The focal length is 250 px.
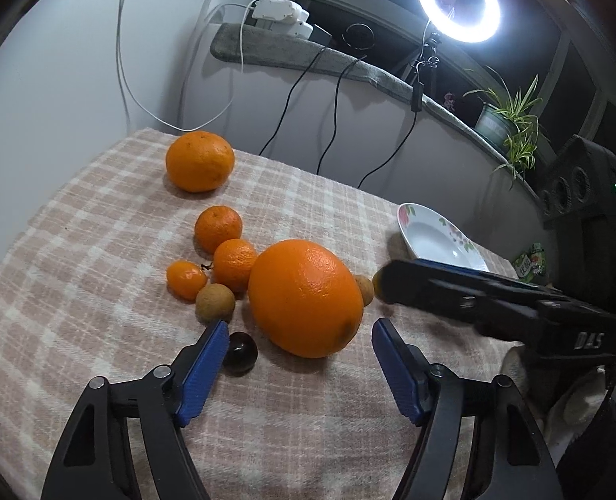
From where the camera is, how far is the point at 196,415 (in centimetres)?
6.4

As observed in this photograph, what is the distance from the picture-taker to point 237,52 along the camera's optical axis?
0.336 meters

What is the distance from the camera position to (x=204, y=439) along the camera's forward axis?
94 millimetres

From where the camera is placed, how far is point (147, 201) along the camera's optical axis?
0.198 metres

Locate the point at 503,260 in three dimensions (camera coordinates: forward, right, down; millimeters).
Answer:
(454, 470, 21)

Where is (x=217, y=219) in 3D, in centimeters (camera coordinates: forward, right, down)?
(17.7, -6.8, -2.4)

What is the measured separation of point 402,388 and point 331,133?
0.500 meters

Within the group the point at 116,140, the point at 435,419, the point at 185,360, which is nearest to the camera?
the point at 435,419

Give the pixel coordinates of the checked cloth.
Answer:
(86, 279)

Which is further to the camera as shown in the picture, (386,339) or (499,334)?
(386,339)

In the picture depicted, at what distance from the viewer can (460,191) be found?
21.81 inches

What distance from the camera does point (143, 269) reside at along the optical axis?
150mm

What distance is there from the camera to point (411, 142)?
18.86 inches

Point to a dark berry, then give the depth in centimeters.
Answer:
(239, 353), 12.2 centimeters

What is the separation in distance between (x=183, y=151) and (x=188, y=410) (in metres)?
0.213

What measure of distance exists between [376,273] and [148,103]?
436 mm

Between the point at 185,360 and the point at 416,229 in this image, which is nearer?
the point at 185,360

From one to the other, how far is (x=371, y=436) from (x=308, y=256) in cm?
12.8

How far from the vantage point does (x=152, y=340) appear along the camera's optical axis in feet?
0.397
